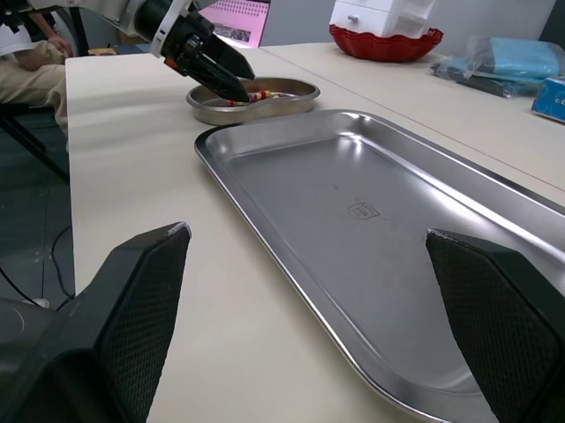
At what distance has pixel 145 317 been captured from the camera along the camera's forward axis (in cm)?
6.9

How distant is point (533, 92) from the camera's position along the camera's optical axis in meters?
0.555

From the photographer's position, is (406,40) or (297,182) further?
(406,40)

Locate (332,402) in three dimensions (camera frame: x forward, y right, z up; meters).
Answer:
(0.152, 0.022, -0.084)

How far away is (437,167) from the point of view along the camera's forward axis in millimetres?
324

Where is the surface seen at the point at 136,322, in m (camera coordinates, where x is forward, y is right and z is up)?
(0.066, -0.028, -0.021)

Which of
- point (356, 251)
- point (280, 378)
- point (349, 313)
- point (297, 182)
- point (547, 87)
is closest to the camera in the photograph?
point (280, 378)

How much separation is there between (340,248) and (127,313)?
0.188 m

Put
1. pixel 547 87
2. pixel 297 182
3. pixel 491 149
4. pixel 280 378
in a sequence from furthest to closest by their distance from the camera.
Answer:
pixel 547 87 → pixel 491 149 → pixel 297 182 → pixel 280 378

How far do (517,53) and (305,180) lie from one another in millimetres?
502

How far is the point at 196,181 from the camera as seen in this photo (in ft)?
0.998

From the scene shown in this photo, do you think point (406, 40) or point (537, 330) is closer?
point (537, 330)

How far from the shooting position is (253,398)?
0.152m

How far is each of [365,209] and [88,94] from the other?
434 millimetres

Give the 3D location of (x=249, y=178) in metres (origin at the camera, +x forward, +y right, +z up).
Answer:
(0.310, -0.031, 0.031)

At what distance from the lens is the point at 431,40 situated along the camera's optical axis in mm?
679

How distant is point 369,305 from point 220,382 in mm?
91

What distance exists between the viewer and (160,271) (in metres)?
0.078

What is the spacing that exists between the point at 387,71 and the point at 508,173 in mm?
403

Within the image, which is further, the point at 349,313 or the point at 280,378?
the point at 349,313

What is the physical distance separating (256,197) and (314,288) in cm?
12.4

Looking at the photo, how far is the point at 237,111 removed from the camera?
388 millimetres

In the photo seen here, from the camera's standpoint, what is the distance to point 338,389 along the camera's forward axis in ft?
0.513
